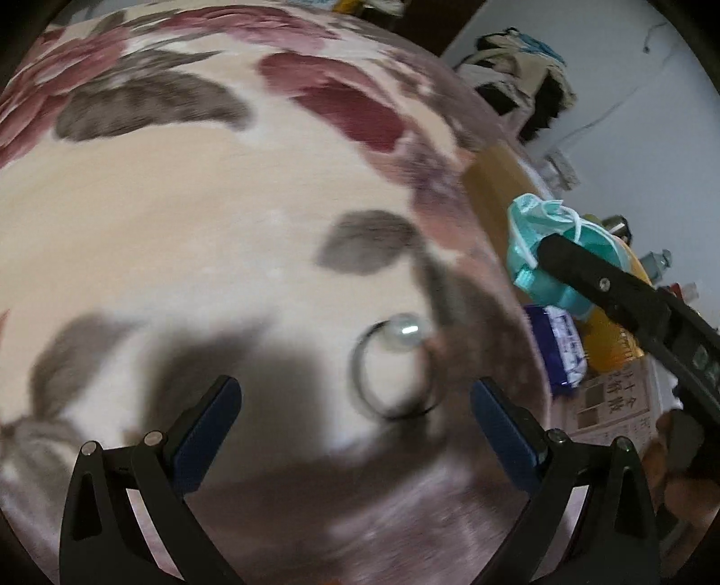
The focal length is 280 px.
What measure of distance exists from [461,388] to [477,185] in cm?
23.1

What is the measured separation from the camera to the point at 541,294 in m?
0.11

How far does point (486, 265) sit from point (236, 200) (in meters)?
0.21

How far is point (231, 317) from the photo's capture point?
13.0cm

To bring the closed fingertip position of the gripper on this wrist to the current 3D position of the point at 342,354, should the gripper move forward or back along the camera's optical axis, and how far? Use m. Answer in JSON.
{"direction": "forward", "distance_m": 0.021}

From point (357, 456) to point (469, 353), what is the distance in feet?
0.34

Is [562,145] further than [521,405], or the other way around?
[562,145]

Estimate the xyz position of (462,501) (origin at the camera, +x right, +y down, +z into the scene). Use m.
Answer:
(0.070, 0.137, 0.142)

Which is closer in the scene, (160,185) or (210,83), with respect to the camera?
(160,185)

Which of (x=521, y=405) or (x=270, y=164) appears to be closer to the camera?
(x=270, y=164)

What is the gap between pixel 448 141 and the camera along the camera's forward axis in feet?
1.05

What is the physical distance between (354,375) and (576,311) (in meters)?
0.13

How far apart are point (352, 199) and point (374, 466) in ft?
0.57

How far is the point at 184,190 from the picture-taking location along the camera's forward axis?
0.14 meters

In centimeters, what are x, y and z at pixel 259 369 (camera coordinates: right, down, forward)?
(-5.0, 3.4, 12.9)

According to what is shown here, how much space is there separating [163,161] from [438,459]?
27.0cm

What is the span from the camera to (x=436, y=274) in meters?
0.20

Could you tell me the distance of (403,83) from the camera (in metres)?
0.33

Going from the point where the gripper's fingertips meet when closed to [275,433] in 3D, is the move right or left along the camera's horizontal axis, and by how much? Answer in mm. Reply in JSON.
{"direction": "left", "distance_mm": 41}

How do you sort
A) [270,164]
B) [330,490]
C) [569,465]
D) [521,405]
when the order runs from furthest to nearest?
1. [521,405]
2. [270,164]
3. [330,490]
4. [569,465]

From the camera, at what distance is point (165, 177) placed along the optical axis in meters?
0.14

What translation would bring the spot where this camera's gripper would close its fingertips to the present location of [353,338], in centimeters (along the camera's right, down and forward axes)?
(-0.3, -1.3, 2.8)

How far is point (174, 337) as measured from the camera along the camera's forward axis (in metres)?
0.11

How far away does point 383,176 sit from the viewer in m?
0.21

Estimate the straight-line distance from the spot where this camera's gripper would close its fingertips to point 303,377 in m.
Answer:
0.03

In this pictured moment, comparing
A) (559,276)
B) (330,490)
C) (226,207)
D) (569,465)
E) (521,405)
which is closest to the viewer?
(569,465)

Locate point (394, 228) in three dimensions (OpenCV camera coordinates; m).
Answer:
(0.026, -0.052, 0.197)
